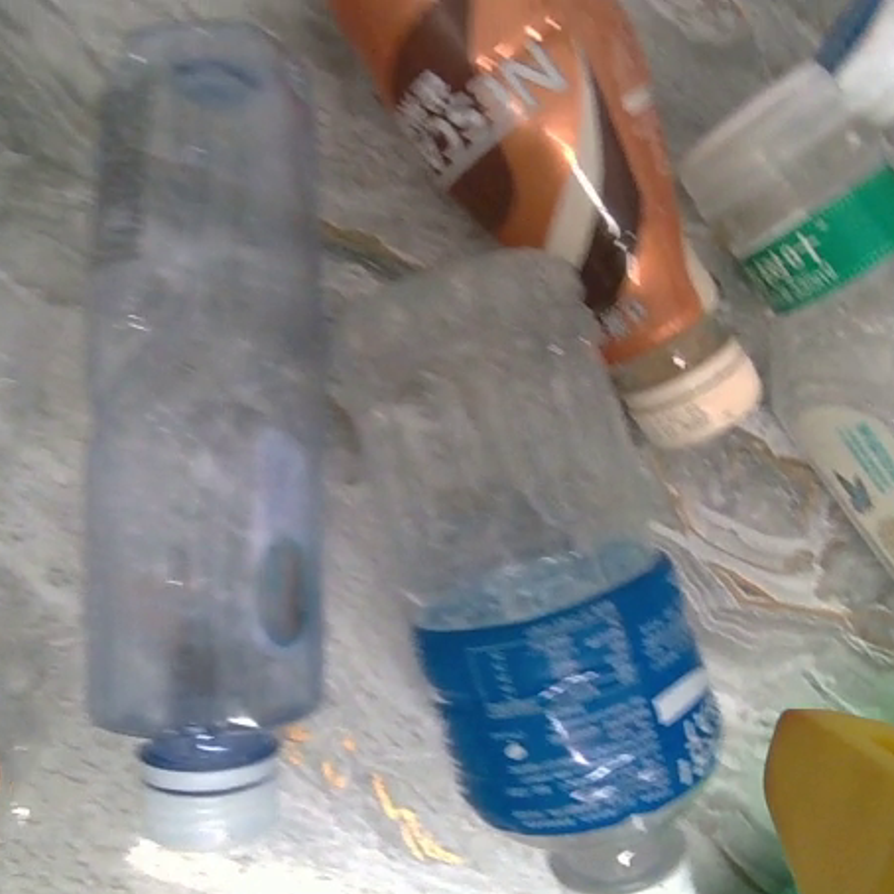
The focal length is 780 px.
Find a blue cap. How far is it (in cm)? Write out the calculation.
Pixel: (211, 763)
Opposite edges: (144, 789), (276, 789)
Size in pixels = 276 - 144 = 132 px
Actual size: about 2.9 cm
Distance from the camera = focal length * actual size / size in pixels = 780 * 2.9 / 132 = 17.1 cm
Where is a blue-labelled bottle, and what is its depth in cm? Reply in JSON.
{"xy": [564, 644], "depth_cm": 15.4}
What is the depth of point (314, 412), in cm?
17.9
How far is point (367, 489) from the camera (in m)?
0.21
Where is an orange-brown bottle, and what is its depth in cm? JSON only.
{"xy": [554, 132], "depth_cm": 17.0}
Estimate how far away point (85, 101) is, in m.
0.21
